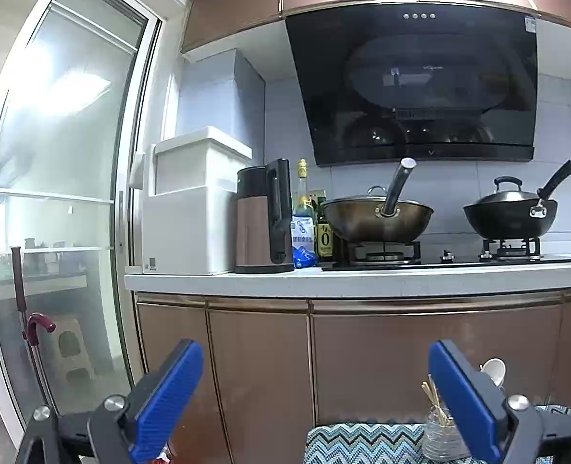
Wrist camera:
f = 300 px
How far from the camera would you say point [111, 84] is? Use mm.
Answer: 884 mm, roughly.
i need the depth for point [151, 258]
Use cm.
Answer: Point [151, 258] sits about 74.6 cm away.
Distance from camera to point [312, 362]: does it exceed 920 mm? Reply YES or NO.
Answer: NO.
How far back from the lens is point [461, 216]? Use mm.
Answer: Maybe 983 mm.
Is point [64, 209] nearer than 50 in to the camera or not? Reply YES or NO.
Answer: YES.
